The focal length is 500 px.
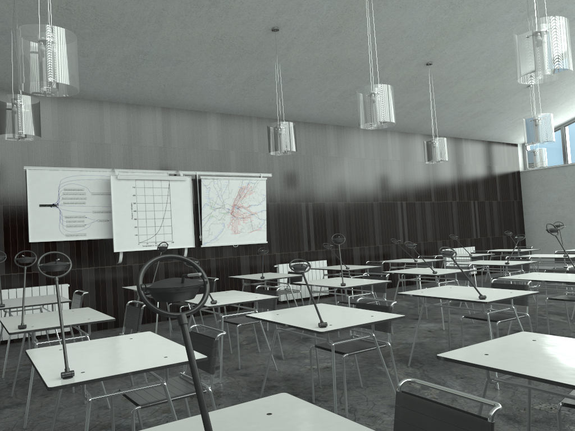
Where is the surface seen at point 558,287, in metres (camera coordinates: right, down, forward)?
(4.88, 1.30, 8.95)

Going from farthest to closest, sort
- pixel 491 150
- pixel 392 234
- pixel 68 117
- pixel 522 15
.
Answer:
pixel 491 150 > pixel 392 234 > pixel 522 15 > pixel 68 117

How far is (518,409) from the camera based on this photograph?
10.8 ft

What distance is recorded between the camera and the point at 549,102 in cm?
1074

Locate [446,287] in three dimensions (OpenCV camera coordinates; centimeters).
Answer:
(146, 66, 458)

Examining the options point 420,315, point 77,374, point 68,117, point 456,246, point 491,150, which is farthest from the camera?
point 491,150

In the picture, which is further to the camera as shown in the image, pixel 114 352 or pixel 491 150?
pixel 491 150

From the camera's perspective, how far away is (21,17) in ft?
17.6

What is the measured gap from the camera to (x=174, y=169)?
25.1 feet

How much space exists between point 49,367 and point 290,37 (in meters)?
5.49

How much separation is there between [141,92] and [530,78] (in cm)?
530

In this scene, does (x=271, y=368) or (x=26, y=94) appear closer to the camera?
(x=271, y=368)

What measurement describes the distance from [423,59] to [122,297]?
5885 mm

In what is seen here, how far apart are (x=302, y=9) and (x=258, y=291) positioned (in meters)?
3.57

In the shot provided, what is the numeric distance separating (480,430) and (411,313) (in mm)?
5780

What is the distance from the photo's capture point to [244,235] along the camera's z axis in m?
8.17

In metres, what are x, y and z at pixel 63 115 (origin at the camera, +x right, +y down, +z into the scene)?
(-3.08, -1.38, 6.83)

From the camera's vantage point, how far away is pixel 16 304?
4.95 meters

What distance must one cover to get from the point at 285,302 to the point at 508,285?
4.67m

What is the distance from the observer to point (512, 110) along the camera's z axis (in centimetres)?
1073

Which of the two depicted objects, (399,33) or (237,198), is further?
(237,198)

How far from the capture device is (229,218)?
26.3 ft

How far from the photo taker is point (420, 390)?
3747 mm
